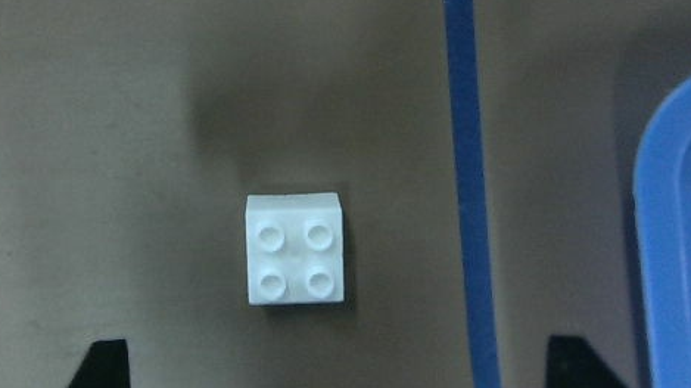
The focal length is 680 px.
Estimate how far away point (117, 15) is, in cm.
23.0
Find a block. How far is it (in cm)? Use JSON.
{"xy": [296, 248], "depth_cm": 22.8}
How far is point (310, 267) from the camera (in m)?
0.228
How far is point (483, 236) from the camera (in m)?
0.240
